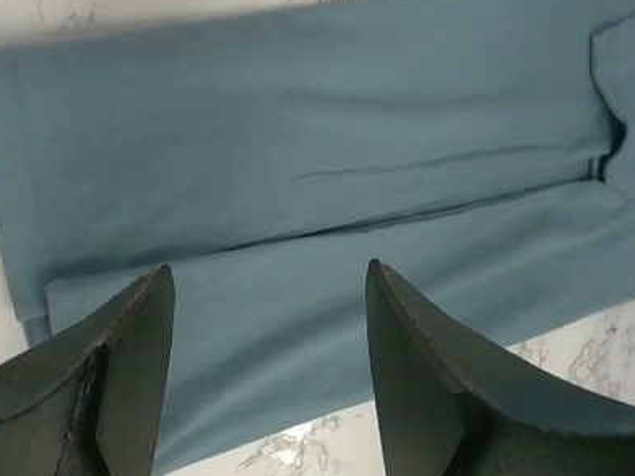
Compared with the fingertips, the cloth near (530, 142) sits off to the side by 175 millimetres to the right.
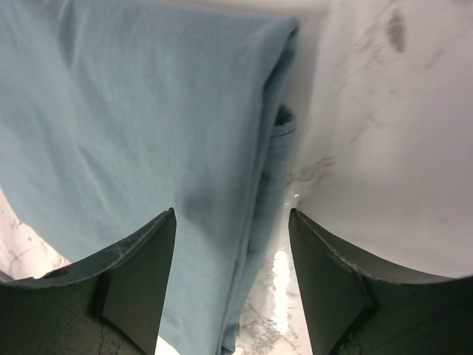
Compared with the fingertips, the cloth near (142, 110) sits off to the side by 45 millimetres to the left.
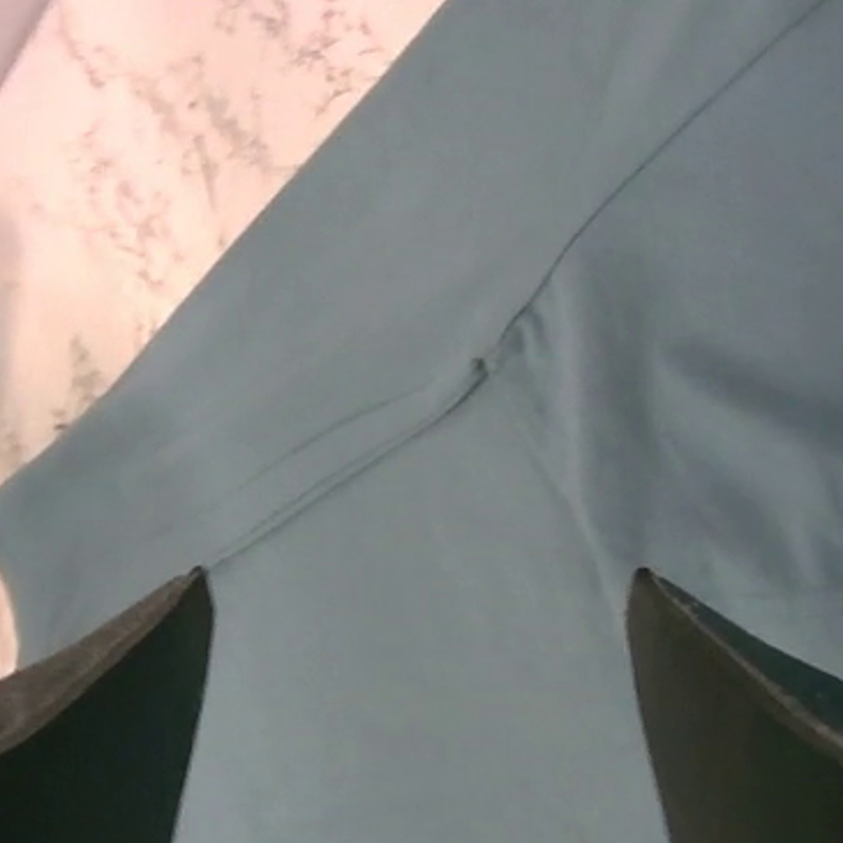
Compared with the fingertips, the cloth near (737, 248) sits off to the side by 86 millimetres to the right.
